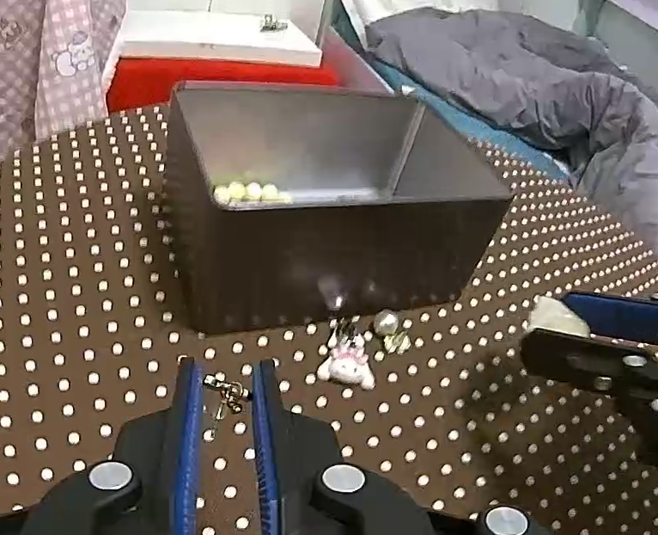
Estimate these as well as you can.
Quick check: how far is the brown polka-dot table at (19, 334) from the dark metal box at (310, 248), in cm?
12.0

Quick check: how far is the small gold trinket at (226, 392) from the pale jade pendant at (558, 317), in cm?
14.0

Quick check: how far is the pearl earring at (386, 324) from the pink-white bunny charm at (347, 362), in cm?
3.2

